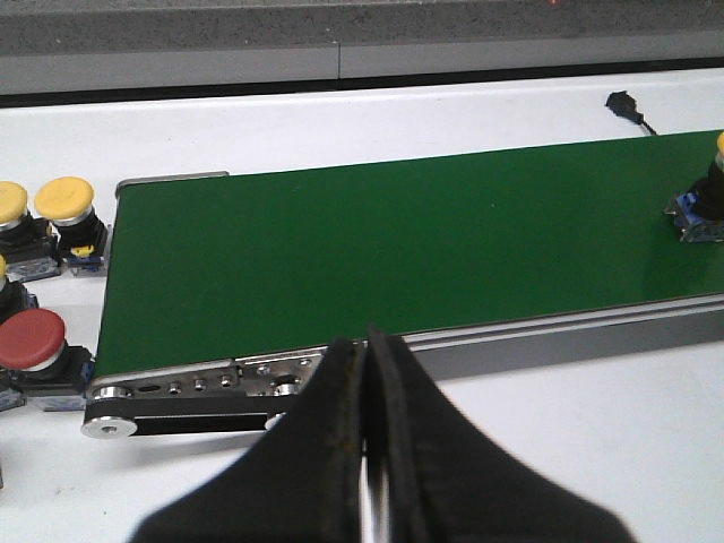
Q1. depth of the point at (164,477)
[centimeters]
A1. approx. 34.3 centimeters

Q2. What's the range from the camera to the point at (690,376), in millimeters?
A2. approx. 396 millimeters

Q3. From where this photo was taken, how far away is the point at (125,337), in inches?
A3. approx. 12.7 inches

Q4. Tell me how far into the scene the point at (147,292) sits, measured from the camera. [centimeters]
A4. approx. 34.4 centimeters

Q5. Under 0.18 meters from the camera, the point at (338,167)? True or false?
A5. false

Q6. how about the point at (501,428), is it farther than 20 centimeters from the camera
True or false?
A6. true

